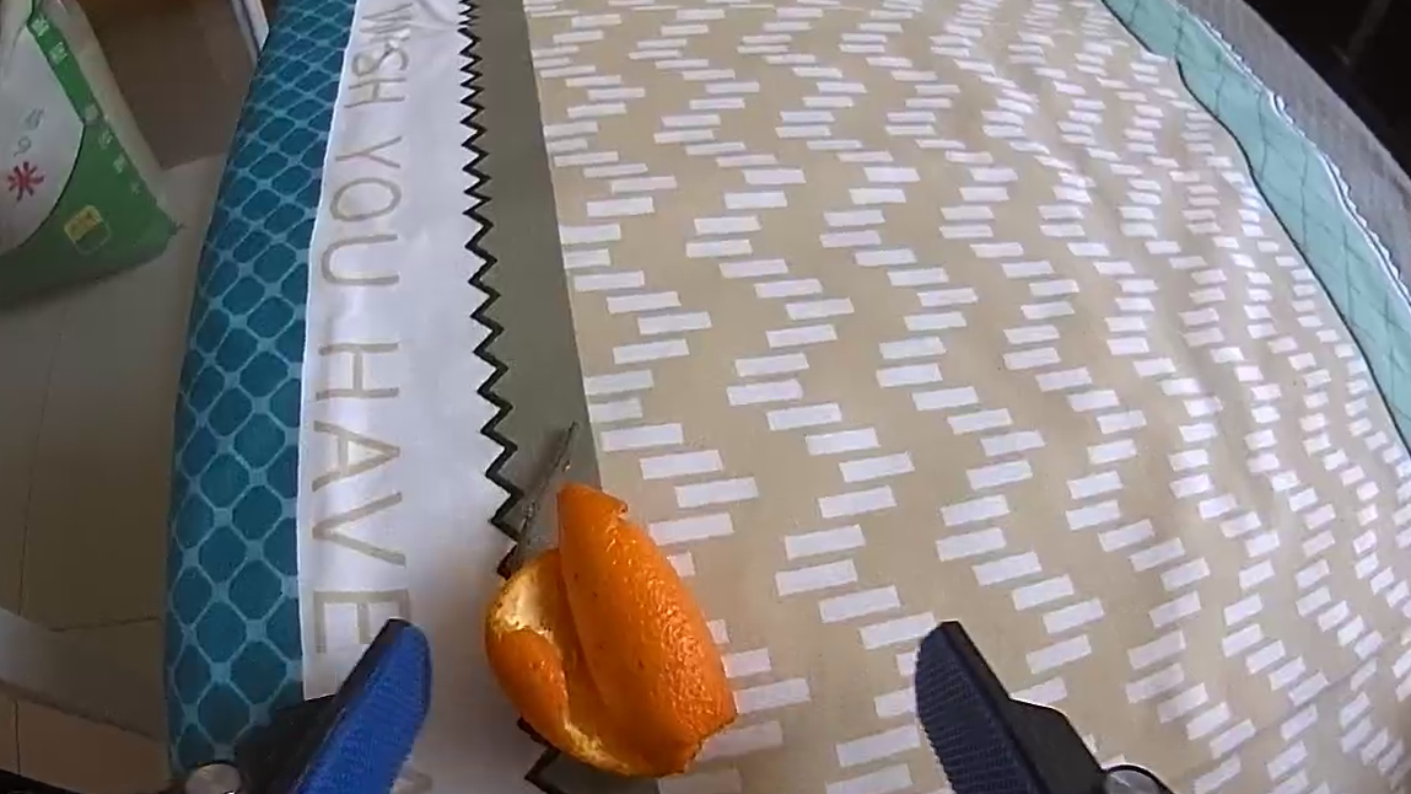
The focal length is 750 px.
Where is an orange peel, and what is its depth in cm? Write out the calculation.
Pixel: (597, 642)
Edges: (534, 558), (688, 763)
Span in pixels = √((688 - 534)² + (763 - 558)²) = 256 px
Real span ≈ 4.2 cm
Depth = focal length × real span / span in pixels = 750 × 4.2 / 256 = 12.3 cm
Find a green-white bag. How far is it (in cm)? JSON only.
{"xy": [85, 215], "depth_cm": 67.2}
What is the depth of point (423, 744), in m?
0.123
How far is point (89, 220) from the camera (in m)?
0.682
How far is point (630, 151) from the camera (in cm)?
19.3
